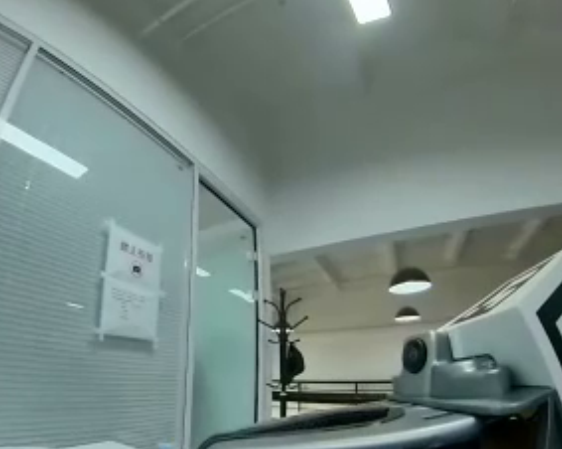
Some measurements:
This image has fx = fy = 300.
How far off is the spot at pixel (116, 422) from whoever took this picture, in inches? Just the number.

30.8

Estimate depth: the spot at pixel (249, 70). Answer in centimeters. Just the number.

247.5

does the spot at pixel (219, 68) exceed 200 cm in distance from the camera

Yes

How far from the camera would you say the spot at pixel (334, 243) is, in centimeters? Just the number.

236.4

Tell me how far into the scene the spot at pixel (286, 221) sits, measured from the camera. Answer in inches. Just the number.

100.3

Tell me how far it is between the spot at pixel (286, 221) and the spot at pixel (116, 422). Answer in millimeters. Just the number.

1994

